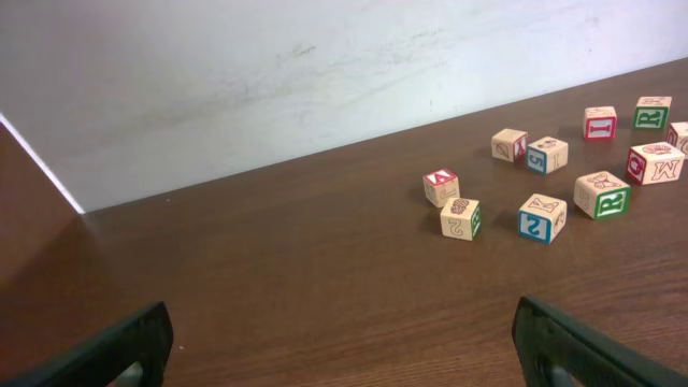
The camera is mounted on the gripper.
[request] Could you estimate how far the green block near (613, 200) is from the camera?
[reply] Somewhere near 31.7 centimeters.
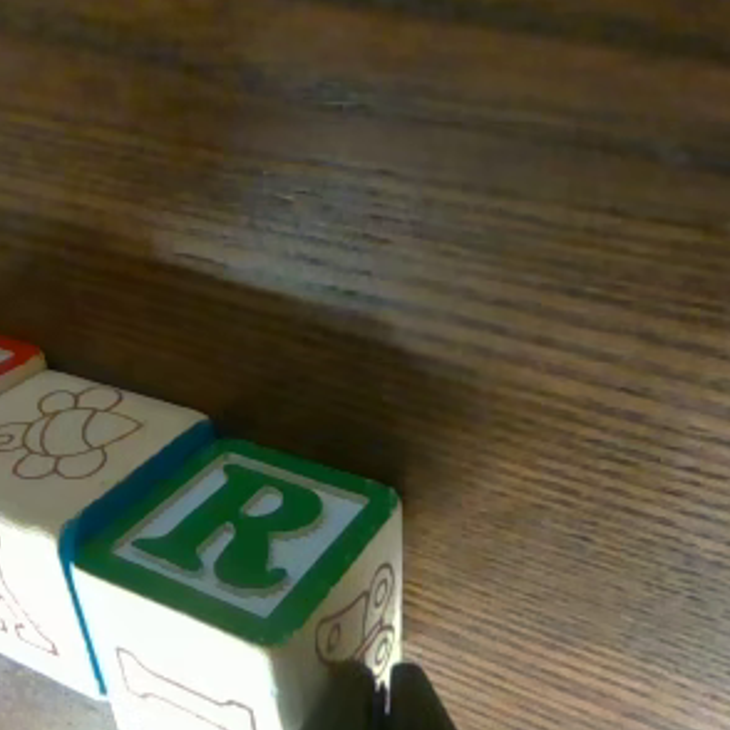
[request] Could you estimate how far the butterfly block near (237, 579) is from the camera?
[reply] Somewhere near 8.7 centimeters.
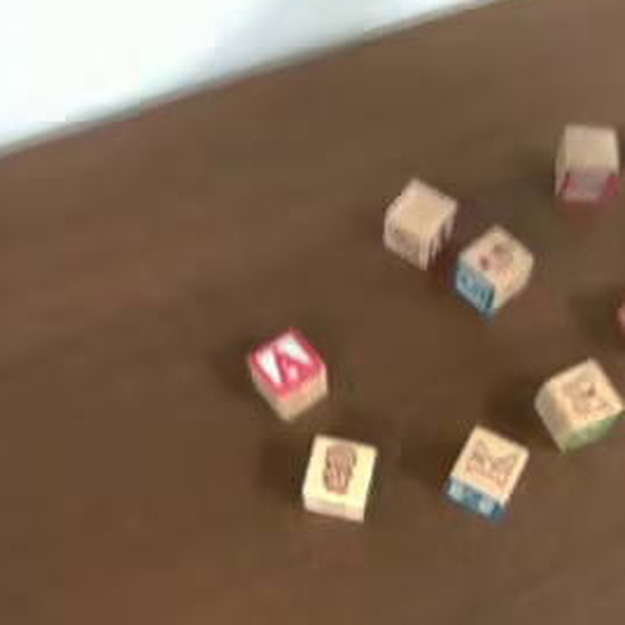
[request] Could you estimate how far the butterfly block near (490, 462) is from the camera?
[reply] Somewhere near 37.5 centimeters.
